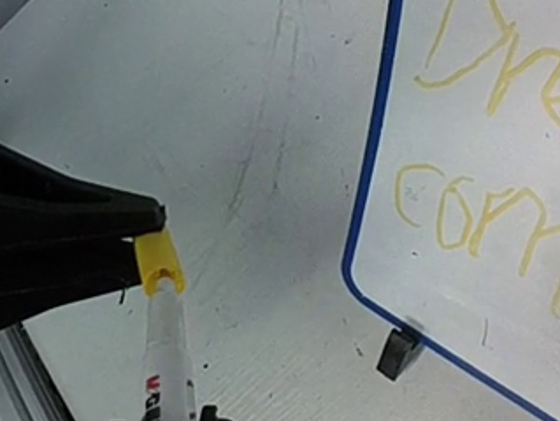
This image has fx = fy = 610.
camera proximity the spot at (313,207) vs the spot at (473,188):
the spot at (473,188)
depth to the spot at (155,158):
0.46 meters
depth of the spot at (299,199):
0.40 meters
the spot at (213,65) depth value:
0.47 meters
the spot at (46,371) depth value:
0.42 meters
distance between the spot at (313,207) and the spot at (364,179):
0.11 meters
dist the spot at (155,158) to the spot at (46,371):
0.18 meters
